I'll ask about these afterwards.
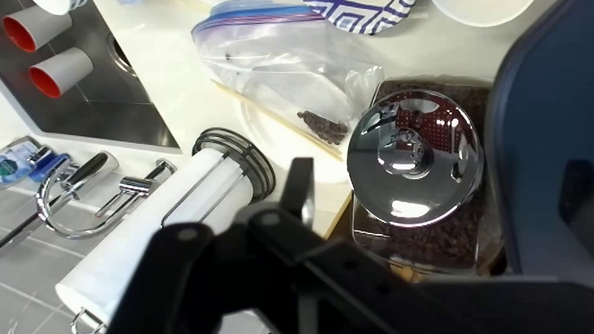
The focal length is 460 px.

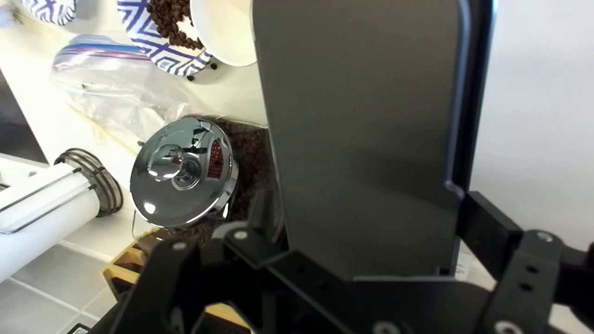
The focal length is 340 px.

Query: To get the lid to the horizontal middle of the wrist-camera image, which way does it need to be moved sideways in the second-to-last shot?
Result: left
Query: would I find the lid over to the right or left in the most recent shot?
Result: left
